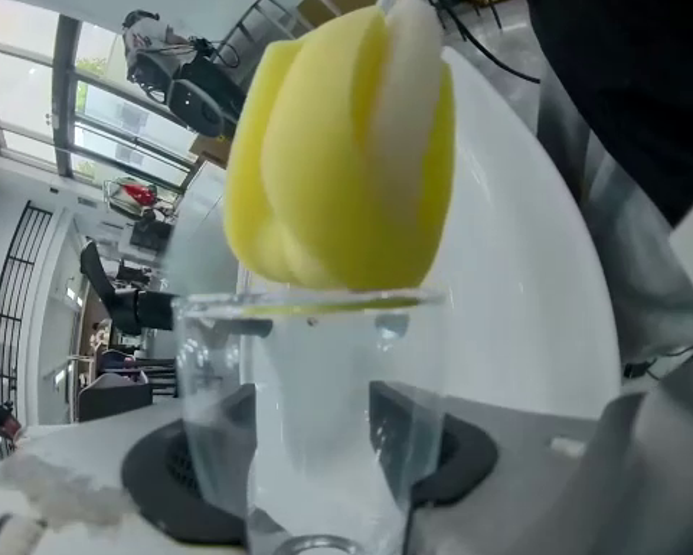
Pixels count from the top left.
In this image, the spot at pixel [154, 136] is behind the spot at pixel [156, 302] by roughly 196cm.
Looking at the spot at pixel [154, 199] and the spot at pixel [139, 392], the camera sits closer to the spot at pixel [139, 392].
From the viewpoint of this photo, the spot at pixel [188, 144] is 247cm away.
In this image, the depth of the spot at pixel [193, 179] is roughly 314cm.
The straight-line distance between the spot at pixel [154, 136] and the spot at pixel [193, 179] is 108cm.
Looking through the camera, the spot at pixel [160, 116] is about 185cm away.
